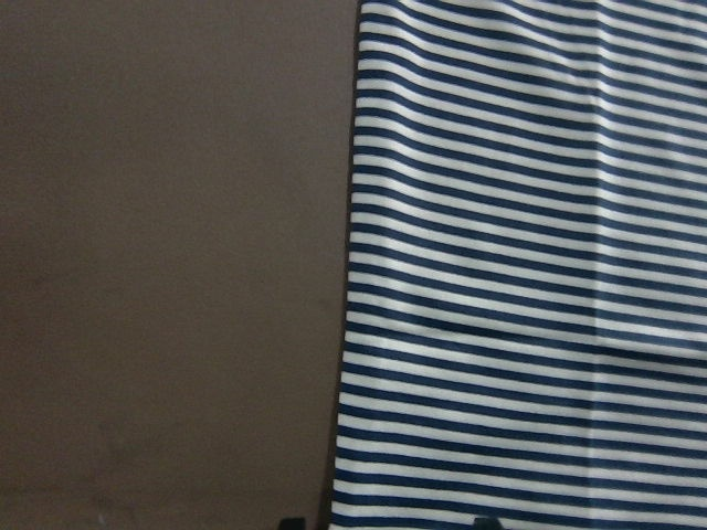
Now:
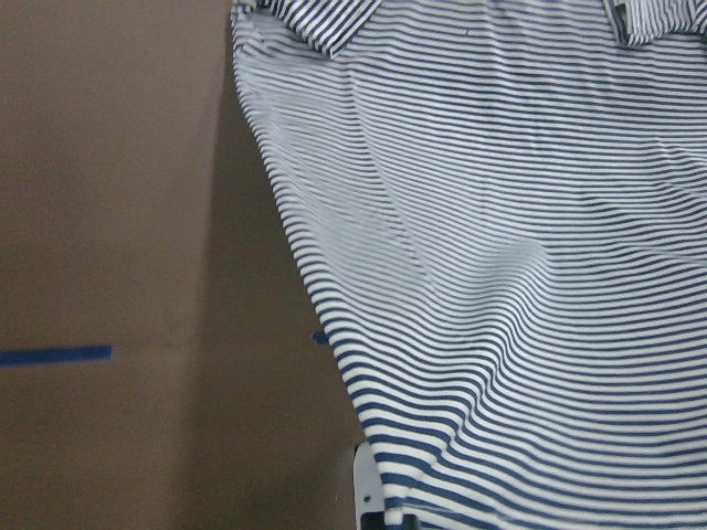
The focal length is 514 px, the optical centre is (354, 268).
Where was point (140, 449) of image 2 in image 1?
out of view
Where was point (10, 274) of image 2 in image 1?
out of view
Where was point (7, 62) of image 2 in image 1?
out of view
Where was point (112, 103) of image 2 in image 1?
out of view
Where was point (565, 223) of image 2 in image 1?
out of view
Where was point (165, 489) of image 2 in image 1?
out of view
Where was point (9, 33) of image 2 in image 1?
out of view
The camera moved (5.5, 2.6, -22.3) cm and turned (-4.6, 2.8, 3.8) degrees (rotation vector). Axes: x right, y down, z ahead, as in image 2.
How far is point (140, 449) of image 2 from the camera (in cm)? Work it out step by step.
In image 1: out of view, so can't triangulate
Depth by eye ≈ 36.2 cm
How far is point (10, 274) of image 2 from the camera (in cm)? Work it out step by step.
In image 1: out of view, so can't triangulate
Depth by eye ≈ 34.9 cm
